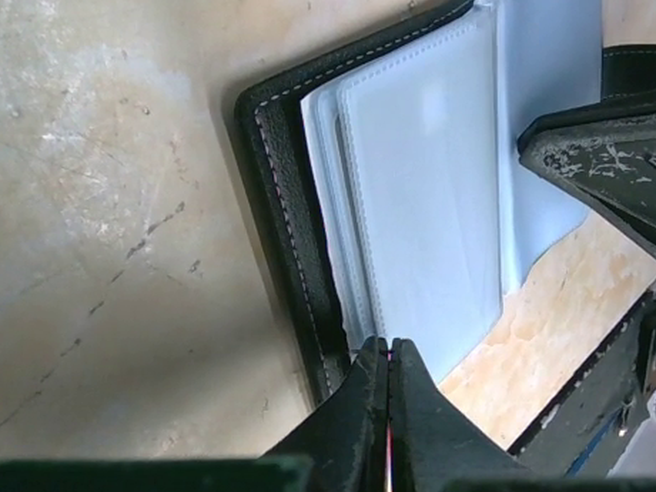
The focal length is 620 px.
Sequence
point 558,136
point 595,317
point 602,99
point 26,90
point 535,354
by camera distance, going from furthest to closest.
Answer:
1. point 595,317
2. point 535,354
3. point 602,99
4. point 558,136
5. point 26,90

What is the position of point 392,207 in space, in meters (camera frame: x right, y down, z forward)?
(0.016, -0.009, 0.146)

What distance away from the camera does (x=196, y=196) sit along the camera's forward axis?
0.116 metres

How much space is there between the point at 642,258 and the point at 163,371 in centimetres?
31.0

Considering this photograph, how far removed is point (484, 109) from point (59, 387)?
0.121 meters

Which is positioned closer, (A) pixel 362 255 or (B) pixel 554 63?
(A) pixel 362 255

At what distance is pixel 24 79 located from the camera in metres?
0.092

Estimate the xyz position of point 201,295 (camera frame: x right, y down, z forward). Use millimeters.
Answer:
(-24, 10, 123)

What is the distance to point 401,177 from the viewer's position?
0.145 meters

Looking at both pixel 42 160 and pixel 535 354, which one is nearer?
pixel 42 160

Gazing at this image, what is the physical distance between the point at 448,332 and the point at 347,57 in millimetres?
87

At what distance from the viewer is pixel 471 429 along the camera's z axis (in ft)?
0.288

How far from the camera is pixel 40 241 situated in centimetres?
9.9

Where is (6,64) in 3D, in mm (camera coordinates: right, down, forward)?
(-44, -25, 90)

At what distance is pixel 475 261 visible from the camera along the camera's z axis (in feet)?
0.592

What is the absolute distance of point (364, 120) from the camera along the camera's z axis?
131 millimetres

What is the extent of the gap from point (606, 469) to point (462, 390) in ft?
0.749

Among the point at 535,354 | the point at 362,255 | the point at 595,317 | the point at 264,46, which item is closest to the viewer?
the point at 264,46

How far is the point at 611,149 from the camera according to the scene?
0.559 feet

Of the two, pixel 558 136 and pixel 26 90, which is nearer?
pixel 26 90

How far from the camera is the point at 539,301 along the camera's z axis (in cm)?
24.7

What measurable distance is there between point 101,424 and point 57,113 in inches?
2.15
